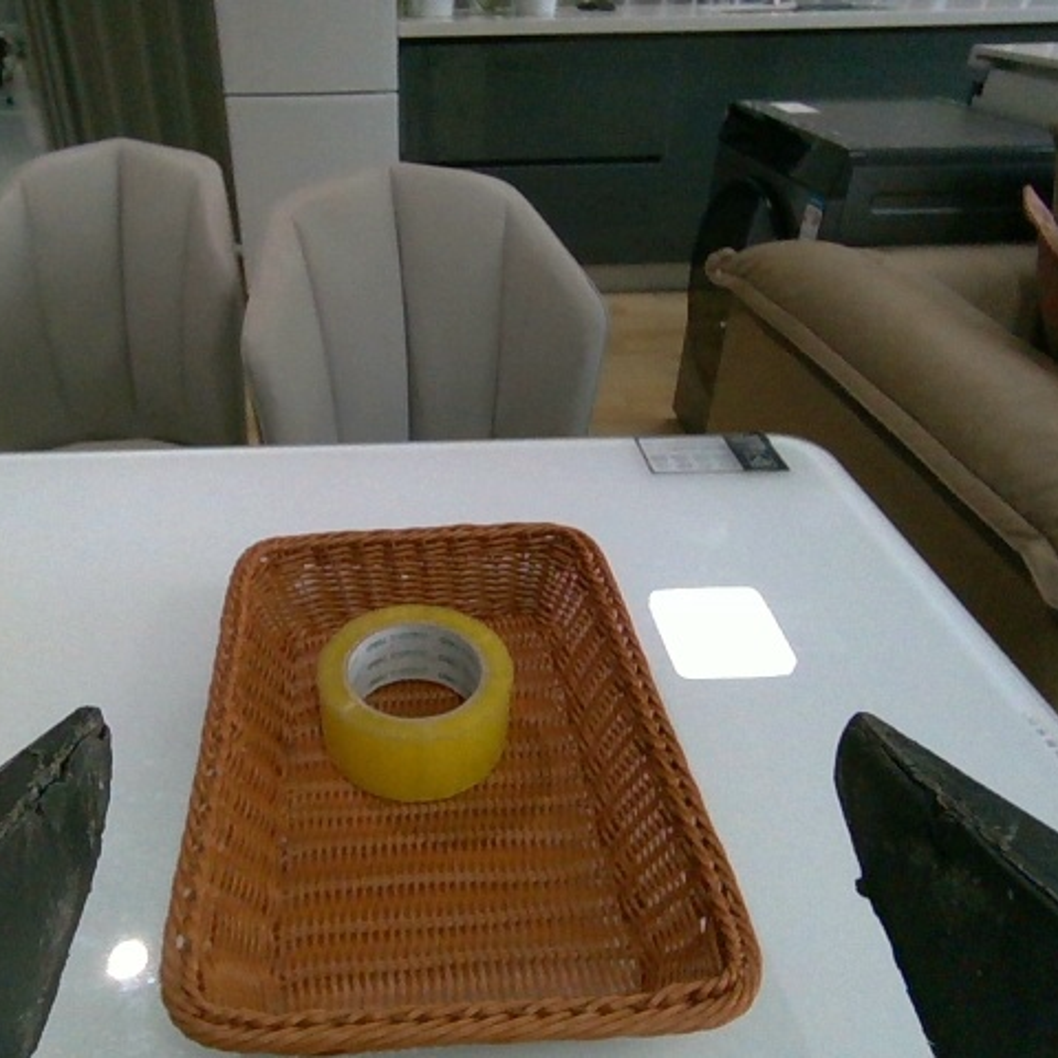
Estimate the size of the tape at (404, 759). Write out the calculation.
True size ≈ 11.7 cm
Edges: (415, 607), (415, 801)
Size in pixels = 801 − 607 = 194 px
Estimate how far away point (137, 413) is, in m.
1.482
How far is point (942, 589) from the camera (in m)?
0.685
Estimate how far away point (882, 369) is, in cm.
120.6
